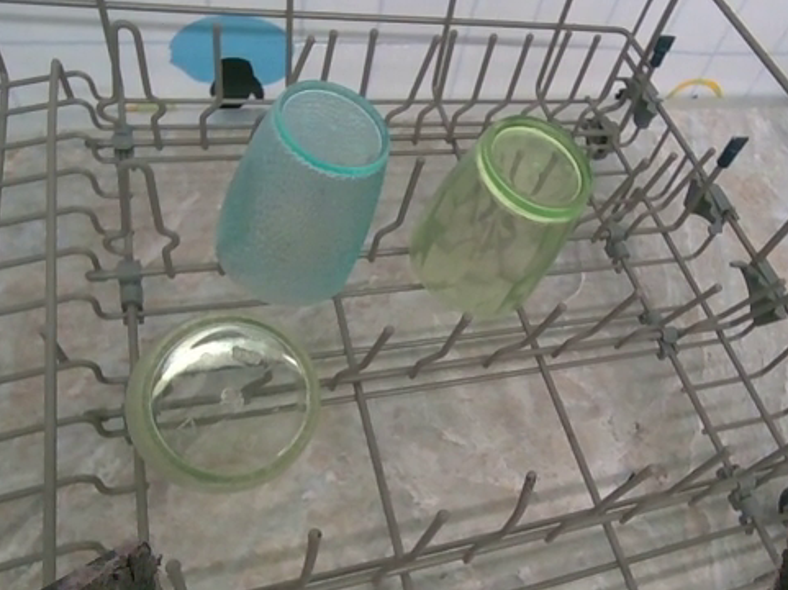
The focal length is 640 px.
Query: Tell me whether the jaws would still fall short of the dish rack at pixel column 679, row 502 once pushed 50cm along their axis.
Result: no
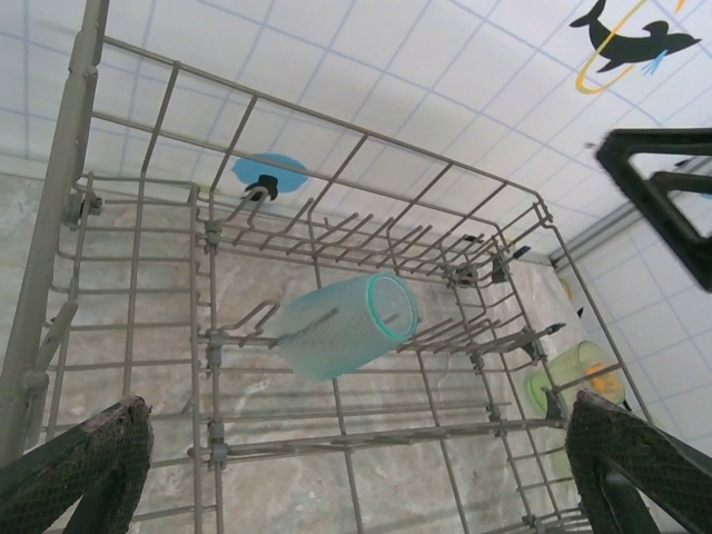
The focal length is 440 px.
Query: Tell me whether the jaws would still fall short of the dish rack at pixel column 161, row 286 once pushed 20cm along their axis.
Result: yes
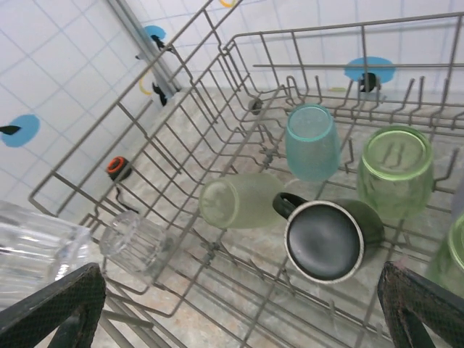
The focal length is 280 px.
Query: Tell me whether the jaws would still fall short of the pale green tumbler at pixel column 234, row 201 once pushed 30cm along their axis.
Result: no
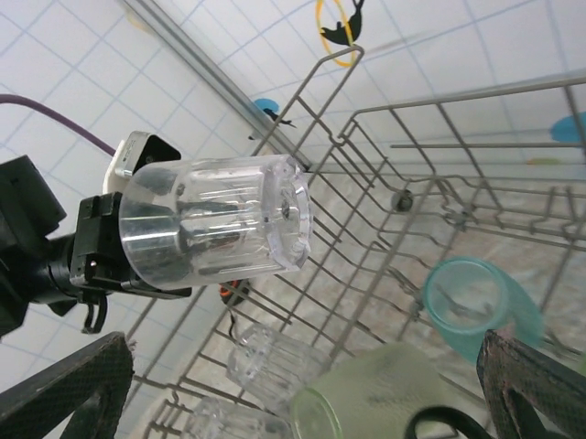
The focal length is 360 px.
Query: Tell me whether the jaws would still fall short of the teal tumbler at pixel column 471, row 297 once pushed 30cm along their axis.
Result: no
